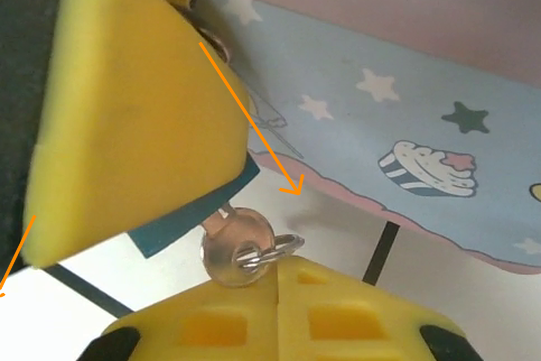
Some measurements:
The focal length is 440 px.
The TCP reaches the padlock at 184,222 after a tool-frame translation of sixteen millimetres left, twenty-six millimetres up and twelve millimetres back.
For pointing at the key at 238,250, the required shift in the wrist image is up.
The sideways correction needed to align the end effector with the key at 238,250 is seven millimetres left.
